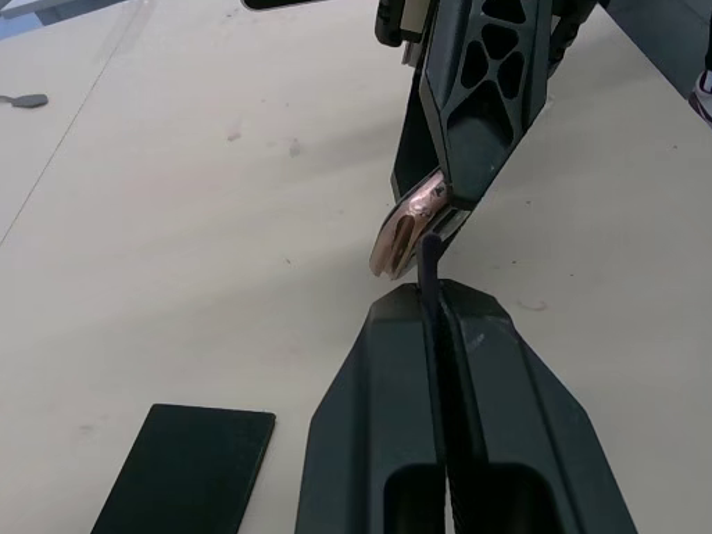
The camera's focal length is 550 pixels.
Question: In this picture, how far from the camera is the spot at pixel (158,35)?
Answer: ~53.2cm.

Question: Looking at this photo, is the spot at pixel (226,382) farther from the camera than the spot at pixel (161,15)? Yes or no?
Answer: No.

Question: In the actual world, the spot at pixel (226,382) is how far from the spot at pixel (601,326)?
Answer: ~14.8cm.

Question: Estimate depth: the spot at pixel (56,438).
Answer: ~23.4cm.

